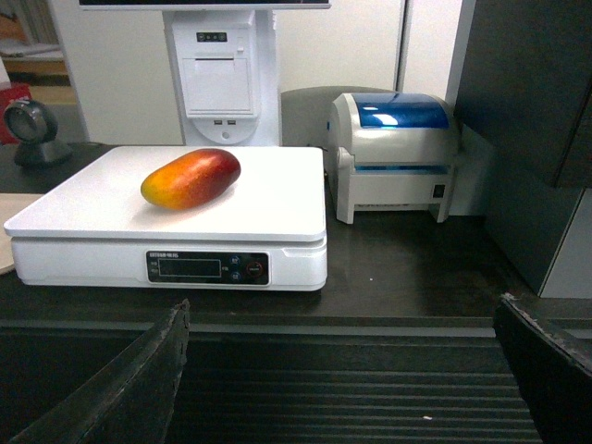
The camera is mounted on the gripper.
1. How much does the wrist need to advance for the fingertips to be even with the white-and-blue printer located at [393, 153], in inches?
About 16.7 in.
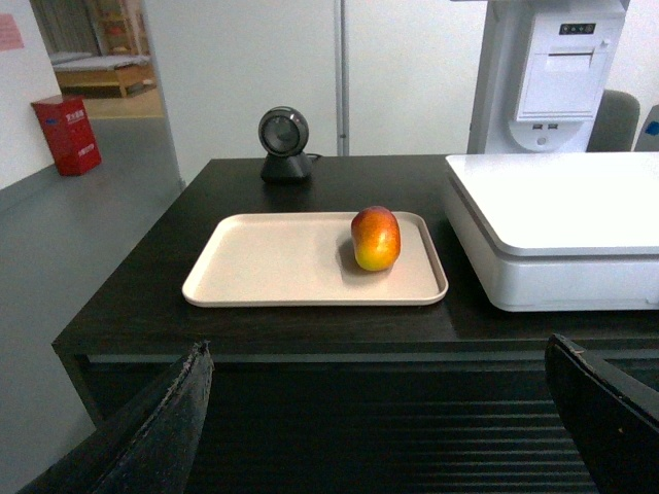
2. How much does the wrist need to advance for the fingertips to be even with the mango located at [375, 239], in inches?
About 13.8 in.
